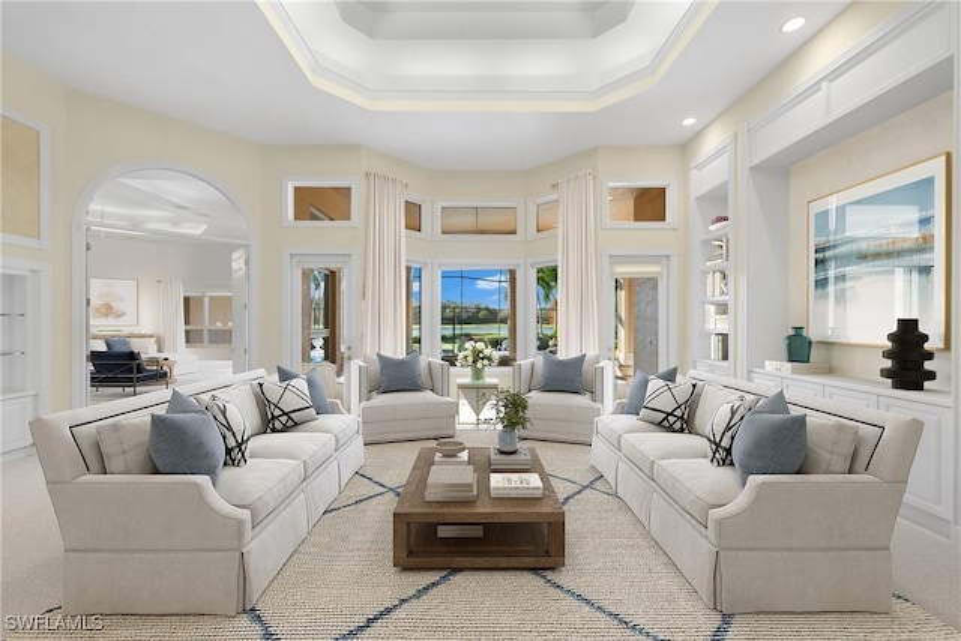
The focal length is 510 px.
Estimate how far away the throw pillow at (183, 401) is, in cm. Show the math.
Endpoints: (166, 409), (205, 409)
Actual span ~ 19.7 cm
Apparent span = 205 - 166 = 39 px
Depth = focal length * actual span / apparent span = 510 * 19.7 / 39 = 257.6 cm
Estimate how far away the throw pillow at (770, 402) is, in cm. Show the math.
Endpoints: (753, 409), (789, 409)
Actual span ~ 18.0 cm
Apparent span = 789 - 753 = 36 px
Depth = focal length * actual span / apparent span = 510 * 18.0 / 36 = 255.0 cm
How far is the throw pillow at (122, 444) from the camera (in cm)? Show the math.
Endpoints: (127, 417), (127, 474)
Actual span ~ 24.5 cm
Apparent span = 474 - 417 = 57 px
Depth = focal length * actual span / apparent span = 510 * 24.5 / 57 = 219.2 cm
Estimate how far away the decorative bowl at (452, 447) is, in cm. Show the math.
Endpoints: (435, 448), (466, 448)
Actual span ~ 19.1 cm
Apparent span = 466 - 435 = 31 px
Depth = focal length * actual span / apparent span = 510 * 19.1 / 31 = 314.2 cm
